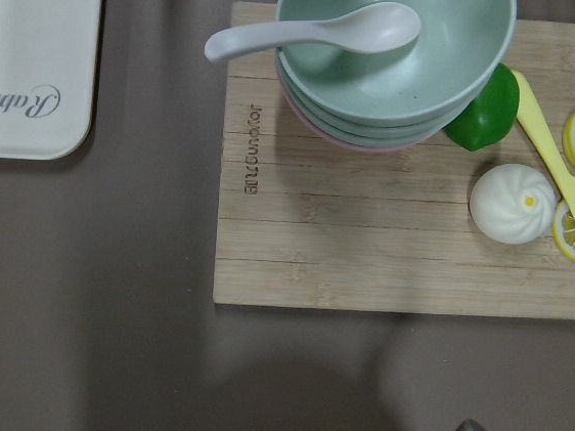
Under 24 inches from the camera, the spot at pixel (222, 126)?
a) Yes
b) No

a

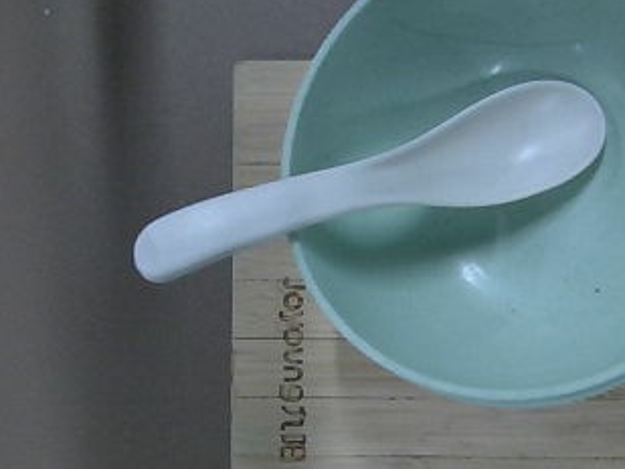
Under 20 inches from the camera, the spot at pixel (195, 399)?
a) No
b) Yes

b

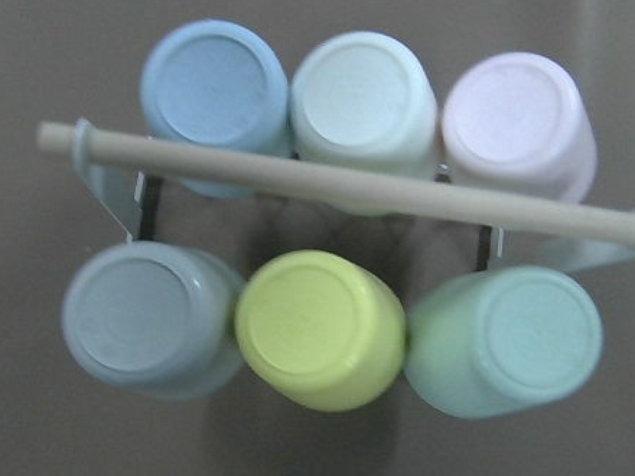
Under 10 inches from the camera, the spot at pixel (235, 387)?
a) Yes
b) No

b

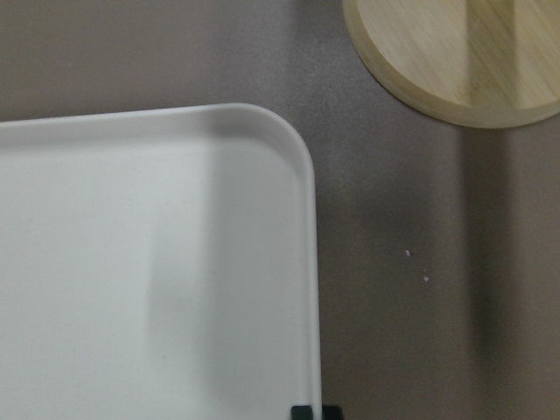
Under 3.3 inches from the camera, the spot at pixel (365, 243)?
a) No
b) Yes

a

